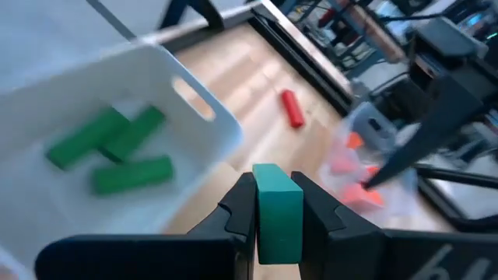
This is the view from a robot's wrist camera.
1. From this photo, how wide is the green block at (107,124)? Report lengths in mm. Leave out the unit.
24
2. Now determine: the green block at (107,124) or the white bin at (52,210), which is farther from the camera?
green block
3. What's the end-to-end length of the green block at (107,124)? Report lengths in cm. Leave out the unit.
7.4
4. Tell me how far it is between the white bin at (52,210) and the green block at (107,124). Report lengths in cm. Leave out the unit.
8.9
